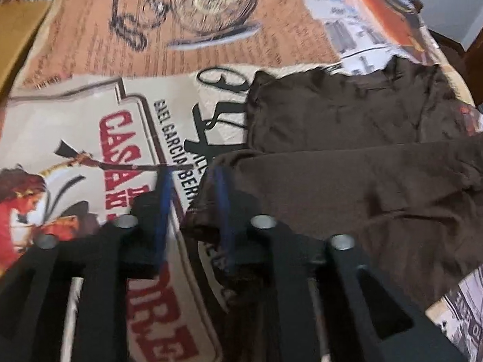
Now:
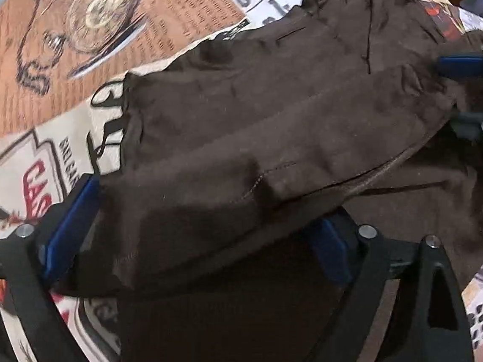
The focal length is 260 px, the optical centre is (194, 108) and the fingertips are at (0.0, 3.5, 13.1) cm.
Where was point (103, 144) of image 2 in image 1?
[214, 119]
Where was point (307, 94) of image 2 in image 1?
[382, 137]
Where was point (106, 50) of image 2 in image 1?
[213, 37]
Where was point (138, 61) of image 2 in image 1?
[249, 60]
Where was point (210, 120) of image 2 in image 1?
[324, 132]
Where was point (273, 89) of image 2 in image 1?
[362, 127]
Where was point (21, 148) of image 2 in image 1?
[102, 92]
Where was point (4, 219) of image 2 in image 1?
[68, 157]
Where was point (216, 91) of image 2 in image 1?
[326, 113]
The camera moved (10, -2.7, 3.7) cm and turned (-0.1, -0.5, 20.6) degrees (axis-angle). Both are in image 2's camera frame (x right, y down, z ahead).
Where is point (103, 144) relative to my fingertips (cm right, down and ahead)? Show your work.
Same point in image 1: (214, 119)
Lens distortion: small
With the camera's turn undone = (214, 119) rotated by (0.1, 0.5, -20.6) degrees = (219, 110)
Disparity in x = 219 - 103 = 116 px
Pixels from centre = 219 - 194 = 25 px
Depth = (focal length * move right - pixels from centre * move ahead) / disparity = (260 * 10 - 25 * 3.7) / 116 = (2600 - 92.5) / 116 = 2507.5 / 116 = 21.6 cm
Right of the camera: about -8.0 cm
Down from the camera: about 3.2 cm
From the fingertips = (right, down, depth) - fingertips = (-8.0, 3.2, 21.6) - (0.0, 3.5, 13.1) = (-8.0, -0.3, 8.5) cm
Is that point where the fingertips would close? no
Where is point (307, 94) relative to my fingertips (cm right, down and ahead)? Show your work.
Same point in image 1: (382, 137)
Lens distortion: too large to triangulate
Estimated depth: about 15.1 cm
Right of the camera: about 7.0 cm
Down from the camera: about -0.8 cm
From the fingertips = (right, down, depth) - fingertips = (7.0, -0.8, 15.1) - (0.0, 3.5, 13.1) = (7.0, -4.3, 2.0) cm
Is that point where the fingertips would close? no
